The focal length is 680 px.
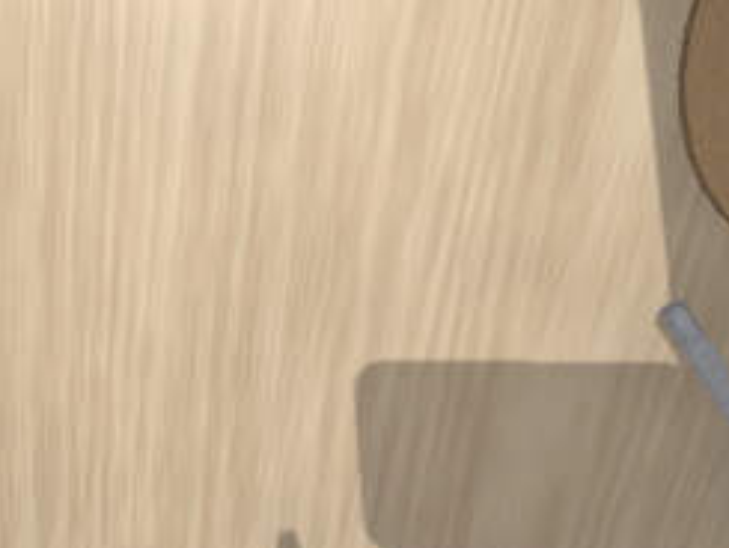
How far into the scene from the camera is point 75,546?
0.620 ft

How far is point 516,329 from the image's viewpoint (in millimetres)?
179

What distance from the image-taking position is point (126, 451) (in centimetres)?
18.3

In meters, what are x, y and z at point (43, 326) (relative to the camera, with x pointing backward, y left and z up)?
(-0.174, 0.083, -0.014)

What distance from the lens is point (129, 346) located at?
17.6 cm

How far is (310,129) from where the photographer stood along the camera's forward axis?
16.6cm

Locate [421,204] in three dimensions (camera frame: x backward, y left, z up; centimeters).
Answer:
(-17.1, -1.4, 1.6)

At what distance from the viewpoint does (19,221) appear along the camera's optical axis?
16.9 centimetres

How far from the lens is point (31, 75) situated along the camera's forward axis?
0.16 meters

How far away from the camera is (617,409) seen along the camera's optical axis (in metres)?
0.18

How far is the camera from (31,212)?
0.552ft
